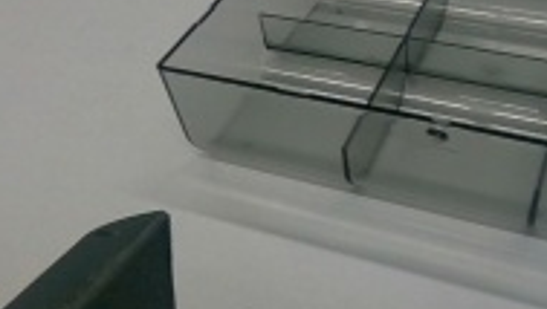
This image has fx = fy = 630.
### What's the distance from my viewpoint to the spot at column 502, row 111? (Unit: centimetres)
around 23.5 centimetres

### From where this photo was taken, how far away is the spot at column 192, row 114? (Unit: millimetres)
around 221 millimetres

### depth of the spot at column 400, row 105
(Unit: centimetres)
around 24.6 centimetres

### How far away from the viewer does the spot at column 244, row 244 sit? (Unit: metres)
around 0.209 metres

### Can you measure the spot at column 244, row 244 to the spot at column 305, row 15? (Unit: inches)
around 5.0 inches

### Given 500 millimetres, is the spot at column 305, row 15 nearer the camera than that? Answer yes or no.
yes

